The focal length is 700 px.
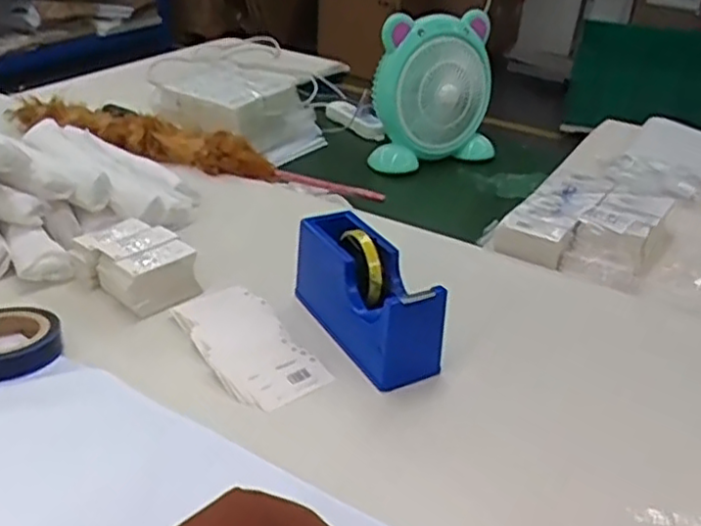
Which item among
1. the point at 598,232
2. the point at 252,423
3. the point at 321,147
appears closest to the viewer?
the point at 252,423

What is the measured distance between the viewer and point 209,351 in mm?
730

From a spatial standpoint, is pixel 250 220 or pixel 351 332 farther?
pixel 250 220

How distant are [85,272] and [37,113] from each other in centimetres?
53.9

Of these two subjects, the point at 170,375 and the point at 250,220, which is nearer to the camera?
the point at 170,375

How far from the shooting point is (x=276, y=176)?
1149 millimetres

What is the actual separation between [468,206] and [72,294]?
2.336 feet

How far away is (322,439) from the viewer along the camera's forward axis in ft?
2.292

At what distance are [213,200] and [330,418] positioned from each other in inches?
19.62

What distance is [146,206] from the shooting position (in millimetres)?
909

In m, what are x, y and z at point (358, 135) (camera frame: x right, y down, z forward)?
(0.017, -0.262, 1.437)

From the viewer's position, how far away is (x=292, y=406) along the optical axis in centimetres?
68.8

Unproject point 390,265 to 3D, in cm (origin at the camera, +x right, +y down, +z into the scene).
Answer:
(4.3, 0.3, 76.1)

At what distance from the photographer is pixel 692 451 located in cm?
92.6

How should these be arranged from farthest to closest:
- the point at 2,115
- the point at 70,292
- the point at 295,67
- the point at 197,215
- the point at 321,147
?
the point at 295,67 > the point at 321,147 > the point at 2,115 > the point at 197,215 > the point at 70,292

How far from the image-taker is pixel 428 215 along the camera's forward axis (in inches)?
50.75

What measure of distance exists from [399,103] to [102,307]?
0.662 m

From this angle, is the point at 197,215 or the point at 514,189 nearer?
the point at 197,215

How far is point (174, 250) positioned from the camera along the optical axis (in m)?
0.818

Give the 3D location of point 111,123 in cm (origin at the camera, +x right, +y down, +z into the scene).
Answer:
(-41.0, -23.8, 119.9)

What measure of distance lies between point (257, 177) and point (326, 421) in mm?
551

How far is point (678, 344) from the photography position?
88.9 cm

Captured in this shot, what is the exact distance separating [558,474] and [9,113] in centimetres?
107.1
